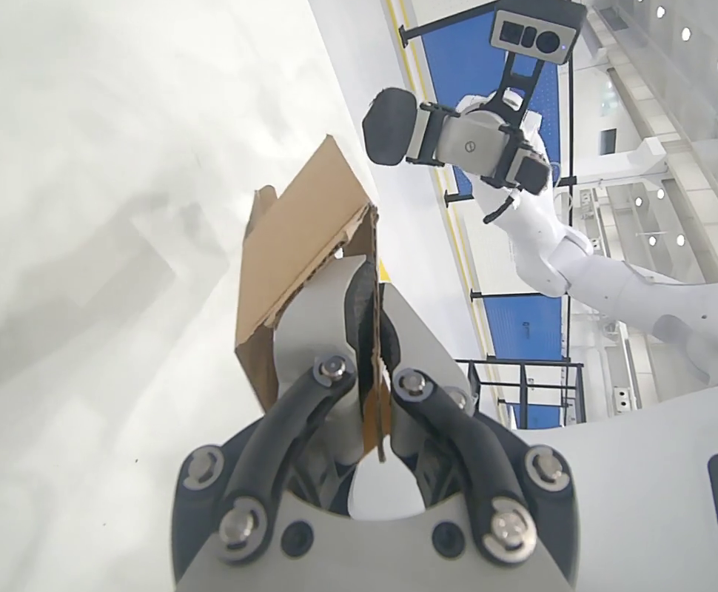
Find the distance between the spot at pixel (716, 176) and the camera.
409.7 cm.
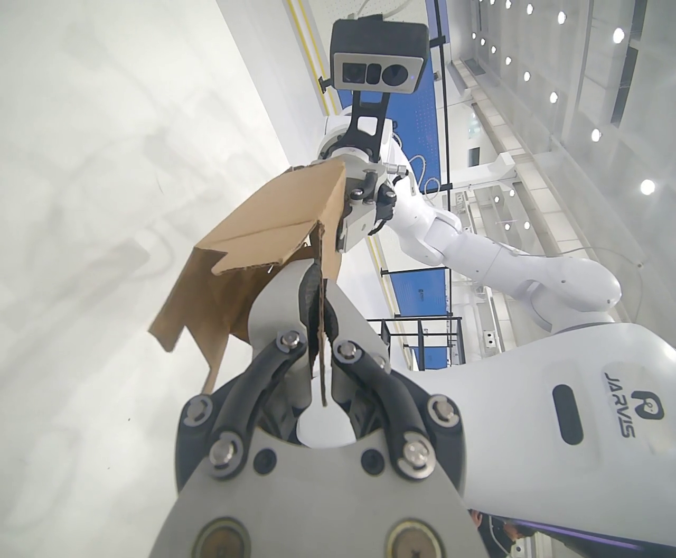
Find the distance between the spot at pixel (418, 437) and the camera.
6.0 cm.
